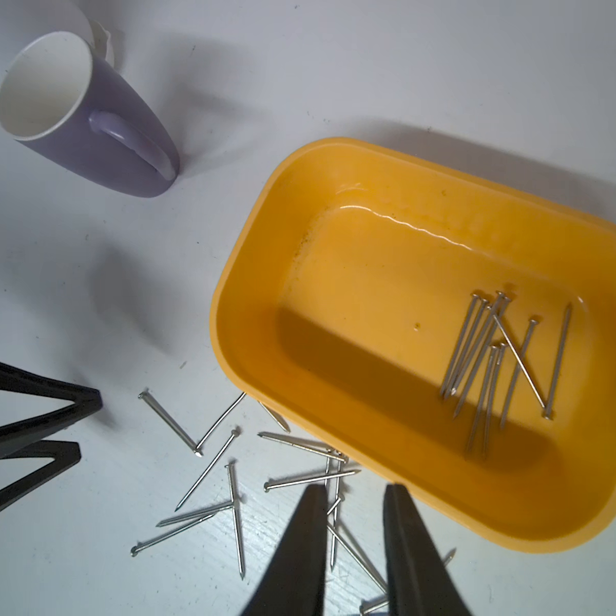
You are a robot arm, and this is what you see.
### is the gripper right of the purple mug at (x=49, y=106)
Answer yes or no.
yes

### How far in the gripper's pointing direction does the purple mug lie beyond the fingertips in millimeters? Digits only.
233

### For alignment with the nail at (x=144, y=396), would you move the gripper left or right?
left

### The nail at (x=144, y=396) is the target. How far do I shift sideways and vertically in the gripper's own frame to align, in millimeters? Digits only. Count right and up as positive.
(-176, -106)

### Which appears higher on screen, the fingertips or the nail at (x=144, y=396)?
the nail at (x=144, y=396)

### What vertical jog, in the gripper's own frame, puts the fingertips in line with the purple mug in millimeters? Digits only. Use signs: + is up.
96

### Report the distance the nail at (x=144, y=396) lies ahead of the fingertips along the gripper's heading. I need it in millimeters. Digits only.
163

